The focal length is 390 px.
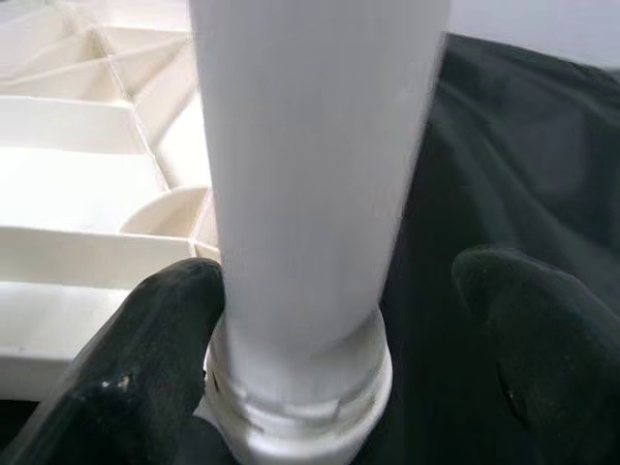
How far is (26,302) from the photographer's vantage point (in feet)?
0.493

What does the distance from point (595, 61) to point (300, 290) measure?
478 mm

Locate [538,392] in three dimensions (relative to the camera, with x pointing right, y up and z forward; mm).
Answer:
(40, -29, 68)

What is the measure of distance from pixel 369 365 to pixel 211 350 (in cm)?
3.7

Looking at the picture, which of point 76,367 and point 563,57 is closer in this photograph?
point 76,367

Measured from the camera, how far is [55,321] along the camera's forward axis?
14.5cm

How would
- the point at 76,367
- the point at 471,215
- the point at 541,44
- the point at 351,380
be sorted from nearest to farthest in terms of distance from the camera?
1. the point at 76,367
2. the point at 351,380
3. the point at 471,215
4. the point at 541,44

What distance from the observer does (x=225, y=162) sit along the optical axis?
64mm

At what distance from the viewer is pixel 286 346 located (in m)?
0.079

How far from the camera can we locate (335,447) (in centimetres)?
8.9

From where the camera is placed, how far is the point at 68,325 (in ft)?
0.473

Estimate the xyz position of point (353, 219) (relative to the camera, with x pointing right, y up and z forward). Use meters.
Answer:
(0.007, 0.001, 0.063)

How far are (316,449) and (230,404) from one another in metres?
0.022

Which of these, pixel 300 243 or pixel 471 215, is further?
pixel 471 215

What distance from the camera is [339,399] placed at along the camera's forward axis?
8.7 centimetres

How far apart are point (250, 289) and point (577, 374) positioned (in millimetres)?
56

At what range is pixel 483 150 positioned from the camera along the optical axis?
282mm

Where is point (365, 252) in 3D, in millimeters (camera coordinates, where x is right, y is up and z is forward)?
(10, -4, 68)

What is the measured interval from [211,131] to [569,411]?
2.86 inches

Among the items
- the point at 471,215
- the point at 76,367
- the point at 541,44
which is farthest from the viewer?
the point at 541,44

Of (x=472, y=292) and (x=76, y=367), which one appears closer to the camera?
(x=76, y=367)

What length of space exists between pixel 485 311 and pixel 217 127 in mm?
67

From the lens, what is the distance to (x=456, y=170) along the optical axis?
25.3cm
